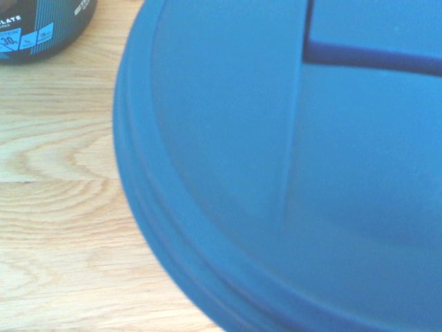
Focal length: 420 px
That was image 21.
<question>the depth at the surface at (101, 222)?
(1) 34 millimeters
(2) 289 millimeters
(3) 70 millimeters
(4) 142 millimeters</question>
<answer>2</answer>
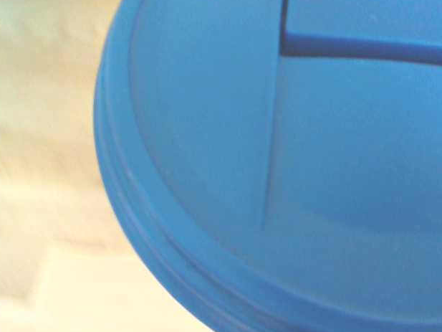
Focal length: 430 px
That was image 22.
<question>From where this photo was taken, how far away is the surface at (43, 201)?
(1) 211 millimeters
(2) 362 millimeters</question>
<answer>2</answer>
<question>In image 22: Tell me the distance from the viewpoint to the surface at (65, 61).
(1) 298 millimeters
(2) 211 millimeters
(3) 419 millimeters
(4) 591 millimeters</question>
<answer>3</answer>
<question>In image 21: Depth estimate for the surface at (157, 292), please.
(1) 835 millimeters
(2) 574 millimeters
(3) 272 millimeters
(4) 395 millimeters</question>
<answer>3</answer>
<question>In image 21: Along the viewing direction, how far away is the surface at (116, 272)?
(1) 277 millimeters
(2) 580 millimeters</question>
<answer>1</answer>
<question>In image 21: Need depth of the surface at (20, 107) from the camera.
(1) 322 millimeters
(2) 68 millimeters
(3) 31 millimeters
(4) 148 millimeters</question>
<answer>1</answer>
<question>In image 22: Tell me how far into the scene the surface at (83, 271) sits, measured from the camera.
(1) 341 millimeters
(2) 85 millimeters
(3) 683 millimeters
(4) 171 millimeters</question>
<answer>1</answer>
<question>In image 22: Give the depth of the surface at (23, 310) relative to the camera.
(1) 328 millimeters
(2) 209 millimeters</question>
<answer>1</answer>
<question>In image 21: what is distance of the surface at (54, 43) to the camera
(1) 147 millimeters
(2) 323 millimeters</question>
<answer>2</answer>
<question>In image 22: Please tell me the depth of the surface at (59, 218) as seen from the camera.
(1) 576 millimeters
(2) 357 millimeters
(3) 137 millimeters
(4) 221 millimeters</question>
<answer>2</answer>
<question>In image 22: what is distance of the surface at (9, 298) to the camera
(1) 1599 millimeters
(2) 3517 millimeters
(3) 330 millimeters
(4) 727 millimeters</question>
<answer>3</answer>
